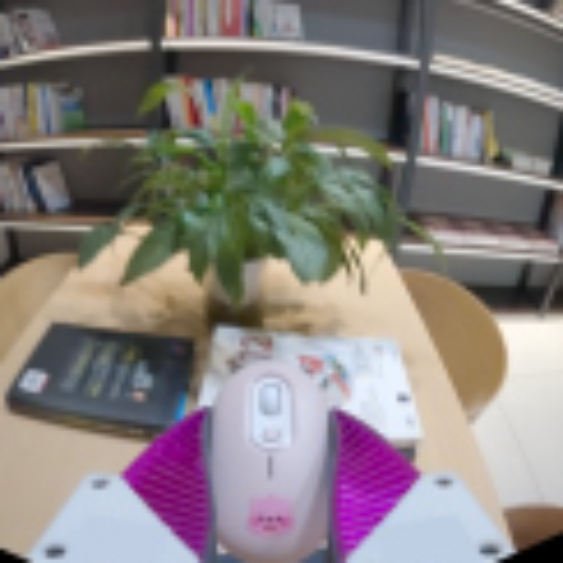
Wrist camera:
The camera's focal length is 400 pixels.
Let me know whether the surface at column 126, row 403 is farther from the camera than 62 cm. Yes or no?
no
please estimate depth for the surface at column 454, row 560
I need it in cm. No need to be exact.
I'd say 7 cm.
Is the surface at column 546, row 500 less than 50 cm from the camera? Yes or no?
no
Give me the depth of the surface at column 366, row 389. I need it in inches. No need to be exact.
The depth is 20 in.
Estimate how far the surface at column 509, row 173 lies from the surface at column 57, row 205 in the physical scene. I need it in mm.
About 2322 mm apart.
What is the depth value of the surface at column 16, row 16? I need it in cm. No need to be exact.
Close to 131 cm.
